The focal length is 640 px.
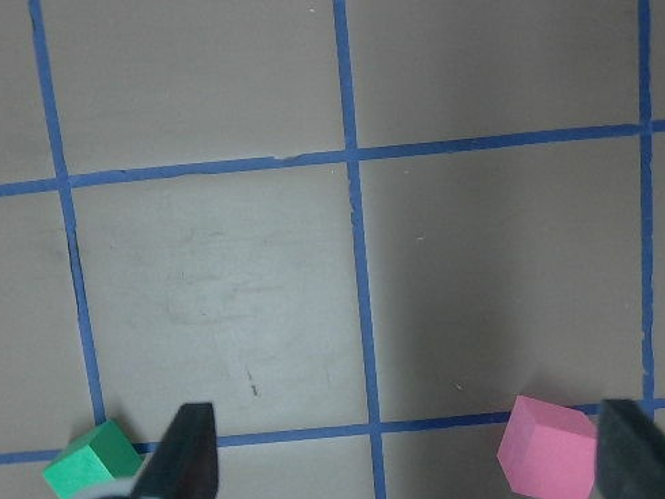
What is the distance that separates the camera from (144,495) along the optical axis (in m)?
0.110

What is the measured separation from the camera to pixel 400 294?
1.755ft

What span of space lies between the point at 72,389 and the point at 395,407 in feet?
0.921

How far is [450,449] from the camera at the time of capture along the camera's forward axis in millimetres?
556

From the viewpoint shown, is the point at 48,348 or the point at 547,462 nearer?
the point at 547,462

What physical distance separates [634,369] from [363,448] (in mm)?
245

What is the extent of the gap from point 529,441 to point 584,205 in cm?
19.5

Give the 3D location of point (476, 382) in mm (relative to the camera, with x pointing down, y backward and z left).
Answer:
(116, -545, -125)

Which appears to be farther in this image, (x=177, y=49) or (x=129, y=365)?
(x=129, y=365)

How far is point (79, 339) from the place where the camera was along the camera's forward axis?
55.3 cm

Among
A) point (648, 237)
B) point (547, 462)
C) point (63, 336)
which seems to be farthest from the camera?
point (63, 336)

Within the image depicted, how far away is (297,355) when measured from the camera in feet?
1.797

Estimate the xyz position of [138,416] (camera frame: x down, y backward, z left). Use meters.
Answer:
(0.147, -0.563, 0.170)

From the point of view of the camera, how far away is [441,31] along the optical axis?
1.635ft

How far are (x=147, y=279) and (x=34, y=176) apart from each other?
12.3 centimetres

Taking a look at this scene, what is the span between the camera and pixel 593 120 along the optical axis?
0.504 meters

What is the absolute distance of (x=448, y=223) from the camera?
523 millimetres

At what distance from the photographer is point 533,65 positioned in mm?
499

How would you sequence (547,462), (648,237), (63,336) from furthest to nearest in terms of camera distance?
(63,336) > (648,237) > (547,462)

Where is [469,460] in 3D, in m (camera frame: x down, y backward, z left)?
(0.187, -0.557, -0.122)

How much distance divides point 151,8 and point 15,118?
142 mm

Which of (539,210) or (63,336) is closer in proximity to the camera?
(539,210)

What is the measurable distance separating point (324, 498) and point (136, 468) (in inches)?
6.51
